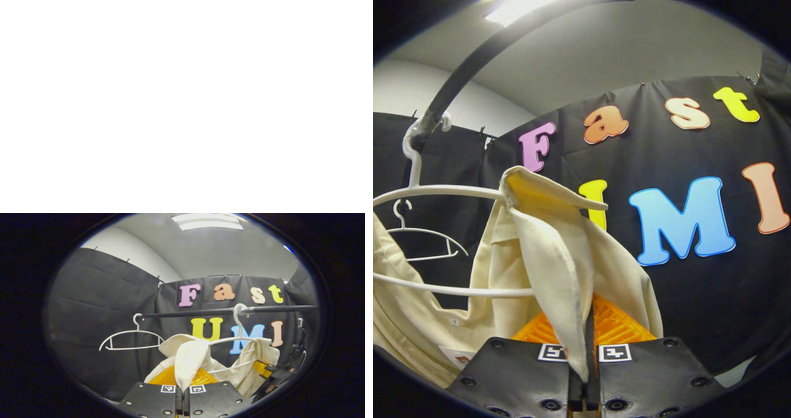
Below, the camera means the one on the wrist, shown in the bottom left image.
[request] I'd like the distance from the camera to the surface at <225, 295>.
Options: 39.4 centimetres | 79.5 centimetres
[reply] 79.5 centimetres
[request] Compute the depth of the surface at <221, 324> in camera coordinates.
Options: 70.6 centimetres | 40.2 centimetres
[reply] 70.6 centimetres
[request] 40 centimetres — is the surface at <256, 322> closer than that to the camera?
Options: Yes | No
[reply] No
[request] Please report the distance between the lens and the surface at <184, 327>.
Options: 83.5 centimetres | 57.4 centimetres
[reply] 83.5 centimetres
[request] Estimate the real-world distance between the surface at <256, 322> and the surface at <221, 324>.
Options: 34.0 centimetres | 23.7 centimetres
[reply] 34.0 centimetres
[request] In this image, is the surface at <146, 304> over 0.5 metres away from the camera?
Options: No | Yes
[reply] Yes
